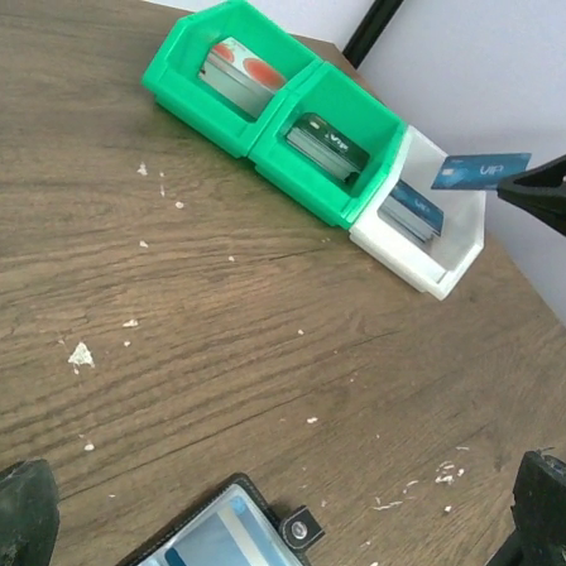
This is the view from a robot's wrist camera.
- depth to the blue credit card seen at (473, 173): 50 centimetres
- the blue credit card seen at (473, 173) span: 8 centimetres
